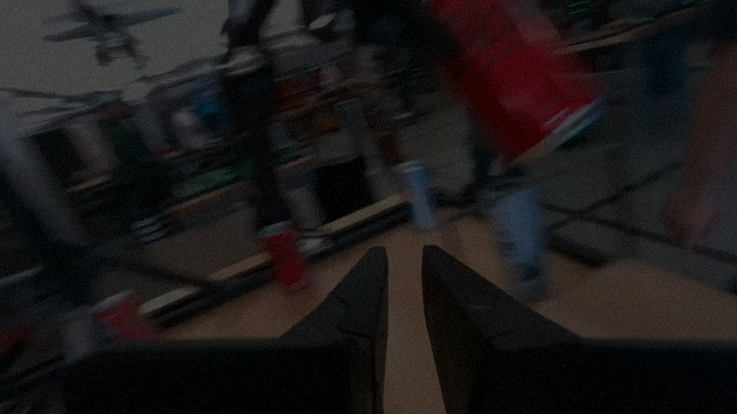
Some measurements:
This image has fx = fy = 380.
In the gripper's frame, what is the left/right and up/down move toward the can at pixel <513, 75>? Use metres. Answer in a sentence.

In the plane normal to the approach direction, the tool must move to align with the can at pixel <513, 75> by 0.074 m to the right and 0.051 m up.

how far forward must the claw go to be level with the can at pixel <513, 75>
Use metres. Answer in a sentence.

The approach depth from the fingertips to the can at pixel <513, 75> is about 0.140 m.

